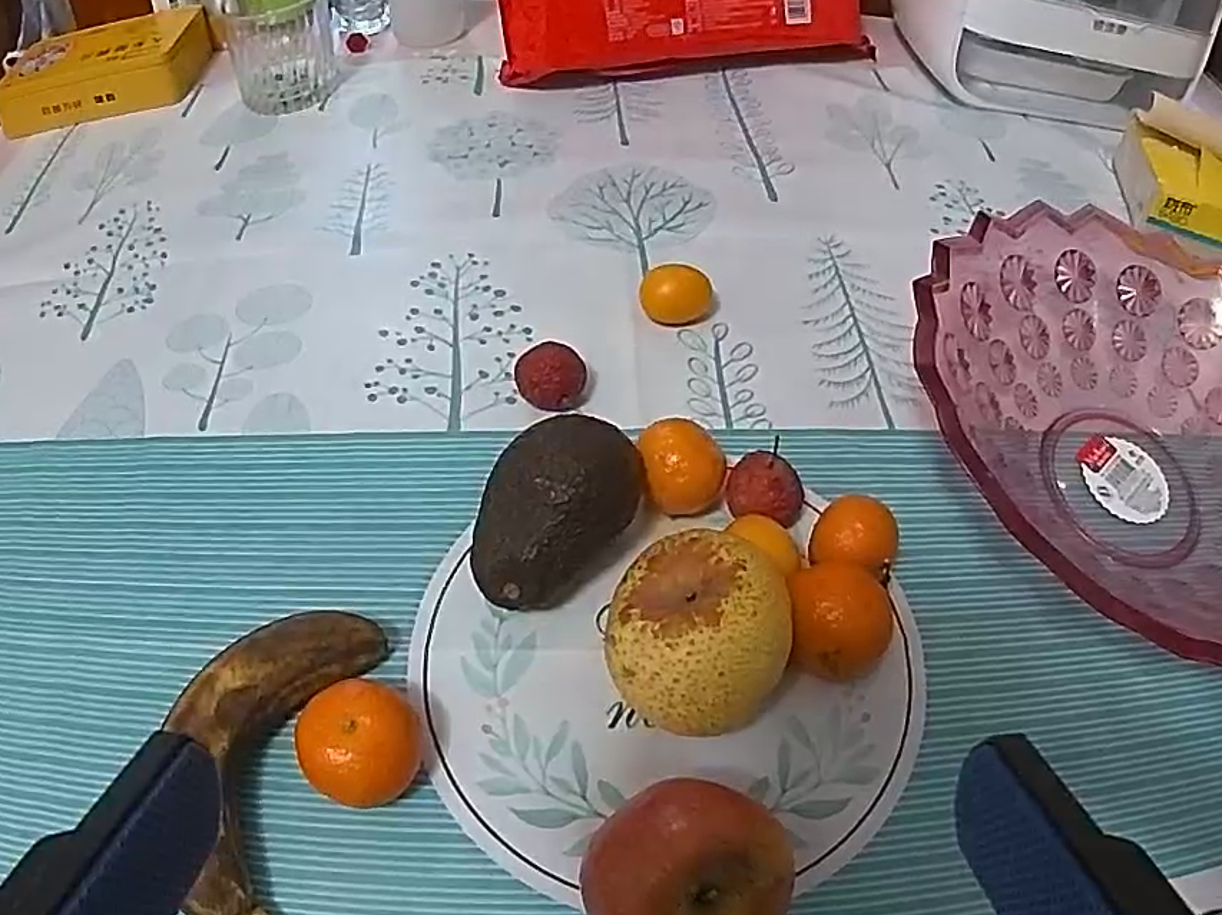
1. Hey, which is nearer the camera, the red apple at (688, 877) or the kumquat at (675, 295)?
red apple
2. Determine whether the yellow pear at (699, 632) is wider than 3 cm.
yes
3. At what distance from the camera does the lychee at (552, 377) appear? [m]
0.391
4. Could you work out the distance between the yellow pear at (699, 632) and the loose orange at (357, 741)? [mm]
119
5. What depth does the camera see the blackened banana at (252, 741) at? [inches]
11.9
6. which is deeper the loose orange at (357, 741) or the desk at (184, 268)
desk
